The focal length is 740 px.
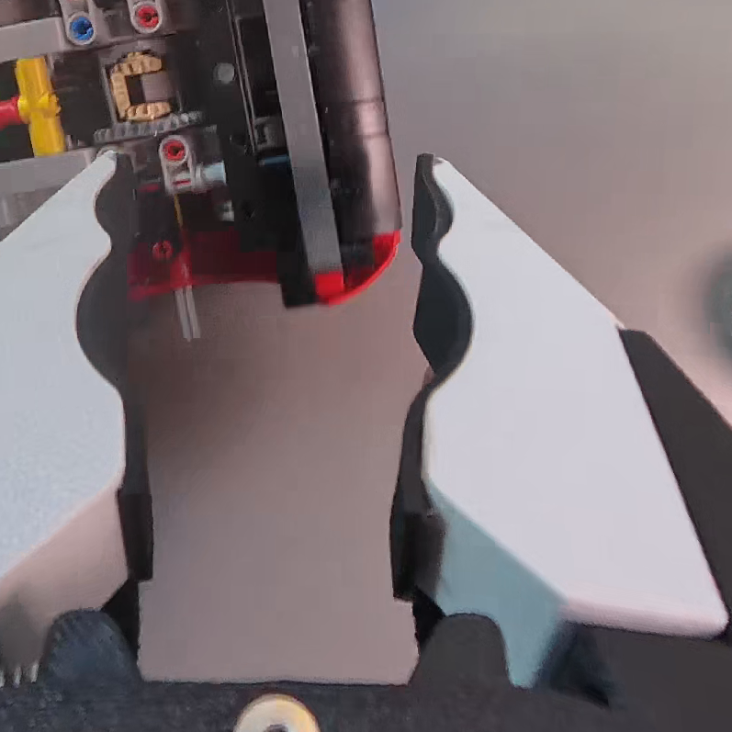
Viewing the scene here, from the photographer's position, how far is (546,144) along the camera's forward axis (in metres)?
0.244

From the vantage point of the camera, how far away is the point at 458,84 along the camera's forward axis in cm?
24.5

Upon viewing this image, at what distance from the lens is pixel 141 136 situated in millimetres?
164

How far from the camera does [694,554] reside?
0.243ft

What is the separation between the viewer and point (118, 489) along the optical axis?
72 mm

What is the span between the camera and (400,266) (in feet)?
0.783

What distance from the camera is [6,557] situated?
0.066 m

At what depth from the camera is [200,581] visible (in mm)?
228
